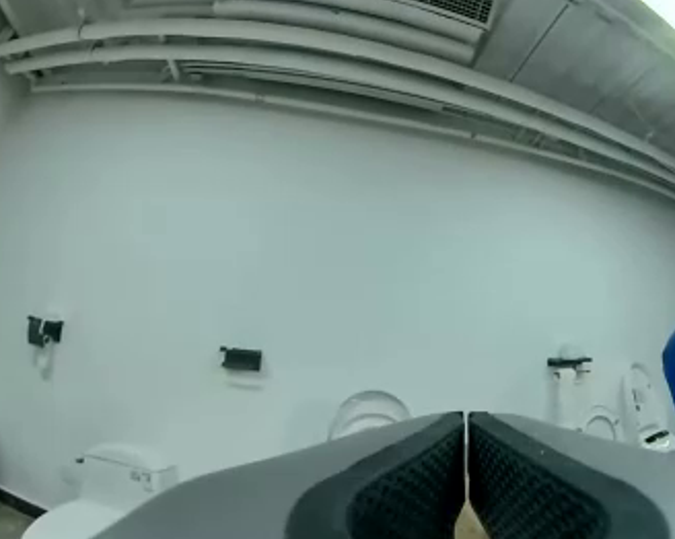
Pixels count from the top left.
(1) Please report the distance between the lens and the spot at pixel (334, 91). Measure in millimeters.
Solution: The depth is 1962mm.
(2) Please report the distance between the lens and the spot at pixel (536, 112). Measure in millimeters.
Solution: The depth is 1628mm.
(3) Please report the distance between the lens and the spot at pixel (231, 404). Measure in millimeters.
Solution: The depth is 1554mm.
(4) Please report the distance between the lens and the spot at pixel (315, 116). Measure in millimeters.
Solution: The depth is 2009mm.
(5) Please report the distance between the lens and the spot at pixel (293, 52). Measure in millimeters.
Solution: The depth is 1649mm.
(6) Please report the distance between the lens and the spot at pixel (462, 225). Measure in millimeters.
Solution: The depth is 1808mm.
